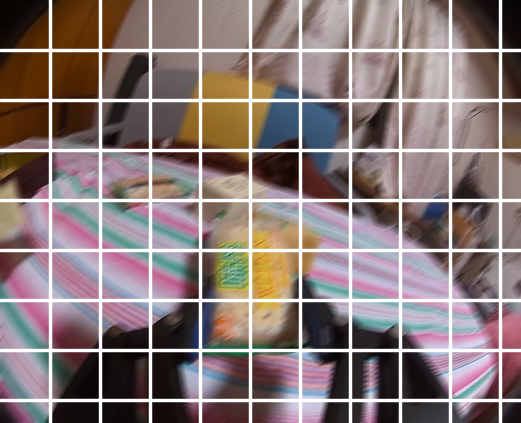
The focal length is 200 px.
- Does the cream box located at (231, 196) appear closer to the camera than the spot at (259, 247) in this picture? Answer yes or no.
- No
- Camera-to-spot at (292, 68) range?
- Approx. 0.799 m
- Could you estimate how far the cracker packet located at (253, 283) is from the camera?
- Approx. 0.108 m
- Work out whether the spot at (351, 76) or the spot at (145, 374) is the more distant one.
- The spot at (351, 76)
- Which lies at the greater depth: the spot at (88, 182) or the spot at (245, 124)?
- The spot at (245, 124)
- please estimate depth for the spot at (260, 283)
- Approx. 0.108 m
